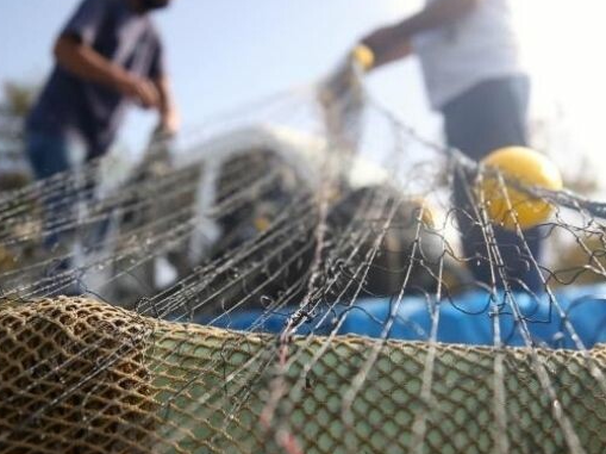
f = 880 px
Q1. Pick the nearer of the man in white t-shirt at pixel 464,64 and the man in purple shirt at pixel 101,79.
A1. the man in white t-shirt

